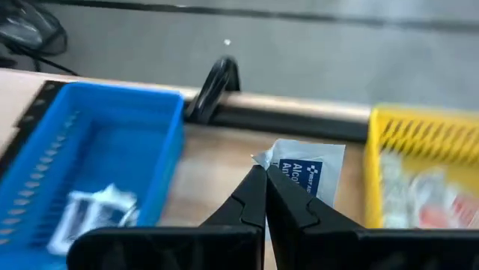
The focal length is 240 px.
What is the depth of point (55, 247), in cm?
19.5
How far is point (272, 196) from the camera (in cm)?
8.2
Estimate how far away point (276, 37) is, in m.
1.058
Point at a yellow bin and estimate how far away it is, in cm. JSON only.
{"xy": [419, 150], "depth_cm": 20.3}
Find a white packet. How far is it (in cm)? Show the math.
Location: (94, 211)
Opposite edges: (55, 229), (134, 195)
Apparent size = √((134 − 55)² + (229 − 195)²) = 86 px
Actual size ≈ 7.1 cm
Depth = focal length × actual size / apparent size = 240 × 7.1 / 86 = 19.8 cm
